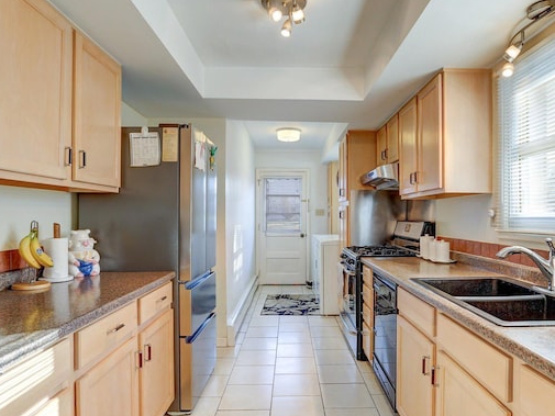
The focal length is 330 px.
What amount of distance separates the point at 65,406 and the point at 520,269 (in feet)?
6.87

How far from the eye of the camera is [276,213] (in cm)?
596

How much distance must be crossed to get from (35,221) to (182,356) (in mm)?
1140

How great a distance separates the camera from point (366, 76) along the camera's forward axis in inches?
96.5

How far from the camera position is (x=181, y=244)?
2.11m

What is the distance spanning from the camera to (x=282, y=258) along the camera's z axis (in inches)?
233

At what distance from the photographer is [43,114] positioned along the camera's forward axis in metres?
1.47

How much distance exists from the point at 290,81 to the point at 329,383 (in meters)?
2.32

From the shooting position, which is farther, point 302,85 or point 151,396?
point 302,85

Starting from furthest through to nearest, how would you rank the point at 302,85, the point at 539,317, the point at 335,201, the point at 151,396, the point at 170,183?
1. the point at 335,201
2. the point at 302,85
3. the point at 170,183
4. the point at 151,396
5. the point at 539,317

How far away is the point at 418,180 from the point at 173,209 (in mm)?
1717

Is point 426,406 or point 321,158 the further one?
point 321,158

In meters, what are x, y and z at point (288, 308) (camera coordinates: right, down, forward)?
(0.16, 1.36, 4.41)

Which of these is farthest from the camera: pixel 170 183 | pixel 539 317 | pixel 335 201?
pixel 335 201

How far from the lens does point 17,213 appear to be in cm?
173

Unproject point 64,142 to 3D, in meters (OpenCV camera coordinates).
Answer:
(-0.97, -0.30, 1.59)

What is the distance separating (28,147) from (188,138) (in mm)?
879

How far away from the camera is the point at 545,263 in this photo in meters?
1.40

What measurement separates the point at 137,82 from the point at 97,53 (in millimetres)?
561

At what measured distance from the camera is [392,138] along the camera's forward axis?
2968mm

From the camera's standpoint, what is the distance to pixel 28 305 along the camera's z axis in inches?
52.6

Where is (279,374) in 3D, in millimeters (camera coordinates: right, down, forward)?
(24, 1314, 2589)

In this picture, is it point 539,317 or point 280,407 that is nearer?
point 539,317
